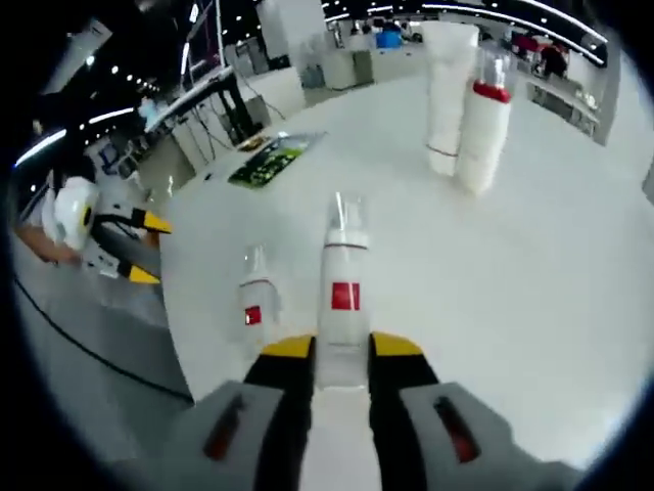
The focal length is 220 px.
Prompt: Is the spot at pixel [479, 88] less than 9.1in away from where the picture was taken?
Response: yep

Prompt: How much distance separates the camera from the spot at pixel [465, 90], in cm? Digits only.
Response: 14.3

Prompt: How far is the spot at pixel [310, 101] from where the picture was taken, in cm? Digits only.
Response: 285.3

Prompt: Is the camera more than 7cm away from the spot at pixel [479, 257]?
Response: yep

